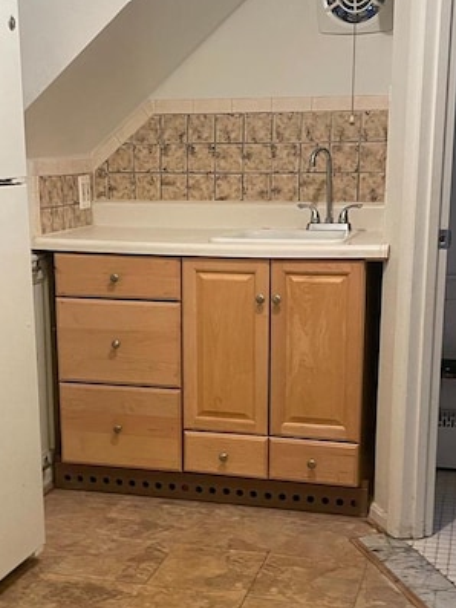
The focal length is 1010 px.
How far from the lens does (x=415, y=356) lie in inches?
119

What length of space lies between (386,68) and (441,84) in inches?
32.2

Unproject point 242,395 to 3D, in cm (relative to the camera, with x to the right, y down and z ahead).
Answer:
(5, 31, 335)

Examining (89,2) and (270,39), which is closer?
(89,2)

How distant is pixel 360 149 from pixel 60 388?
1375 millimetres

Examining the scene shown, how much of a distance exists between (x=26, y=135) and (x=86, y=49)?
1.31 ft

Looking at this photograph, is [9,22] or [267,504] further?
[267,504]

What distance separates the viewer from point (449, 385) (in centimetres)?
387

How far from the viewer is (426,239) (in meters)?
2.96

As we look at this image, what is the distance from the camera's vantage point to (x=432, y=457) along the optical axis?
312cm

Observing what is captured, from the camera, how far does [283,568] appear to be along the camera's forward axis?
2.91 meters

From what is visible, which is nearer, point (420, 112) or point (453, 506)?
point (420, 112)

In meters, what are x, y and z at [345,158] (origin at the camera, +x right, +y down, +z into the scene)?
(0.42, -0.52, 3.73)

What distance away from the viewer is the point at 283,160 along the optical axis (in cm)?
379

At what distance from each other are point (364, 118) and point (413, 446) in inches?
49.8

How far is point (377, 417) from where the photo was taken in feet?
10.9

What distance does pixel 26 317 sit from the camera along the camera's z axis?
277 centimetres

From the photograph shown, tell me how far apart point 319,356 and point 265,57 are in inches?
47.2

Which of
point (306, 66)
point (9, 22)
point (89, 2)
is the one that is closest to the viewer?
point (9, 22)

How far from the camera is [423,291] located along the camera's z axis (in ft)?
9.78

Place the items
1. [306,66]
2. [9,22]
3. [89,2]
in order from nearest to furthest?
[9,22] < [89,2] < [306,66]

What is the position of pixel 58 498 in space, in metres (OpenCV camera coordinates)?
(-0.59, 0.68, 3.50)

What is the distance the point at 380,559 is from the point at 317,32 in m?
1.88
